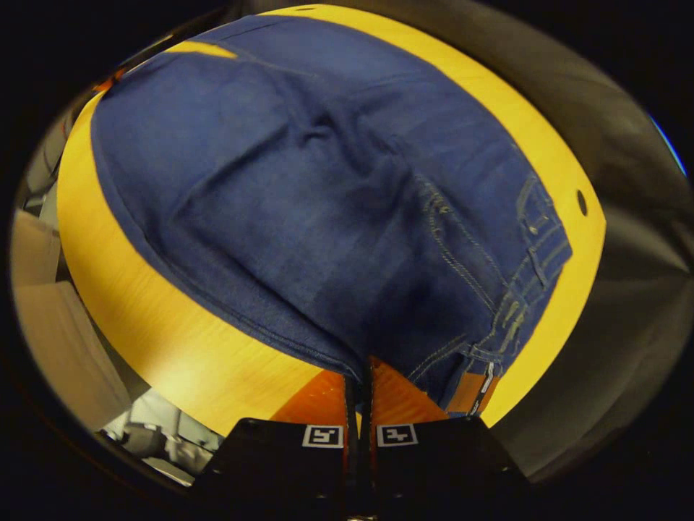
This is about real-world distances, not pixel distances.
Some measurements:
Q1. Report the point-to-point distance between pixel (x=358, y=118) and pixel (x=456, y=333). Tell me briefly.
A1. approx 201 mm

Q2. How far is pixel (x=241, y=142) from me, looking through this camera? Tell me briefly.
A2. That's 127 mm.

Q3. What's the camera depth reading for pixel (x=272, y=339)? Tell me briefly.
A3. Around 132 mm.

Q4. In this picture, how far from the camera is pixel (x=456, y=333)? Tell me briefly.
A4. About 155 mm from the camera.

